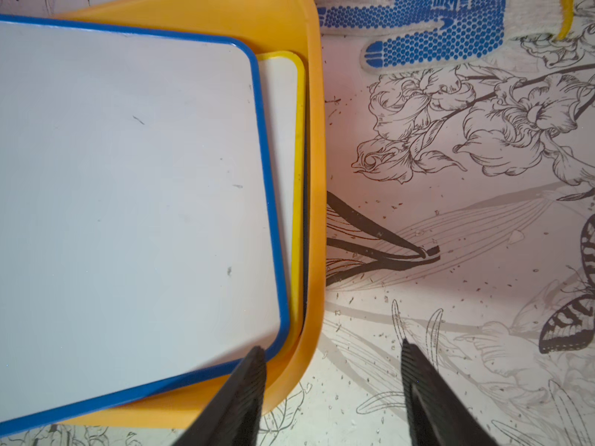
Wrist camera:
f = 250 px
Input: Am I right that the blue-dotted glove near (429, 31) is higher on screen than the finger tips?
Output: Yes.
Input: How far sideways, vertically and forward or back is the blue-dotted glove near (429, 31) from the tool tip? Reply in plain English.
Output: Approximately 3.0 inches to the right, 4.9 inches up and 7.2 inches forward.
